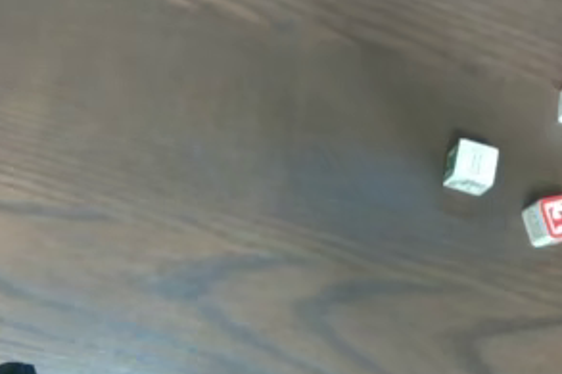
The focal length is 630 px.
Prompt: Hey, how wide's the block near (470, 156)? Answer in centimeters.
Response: 3.5 cm.

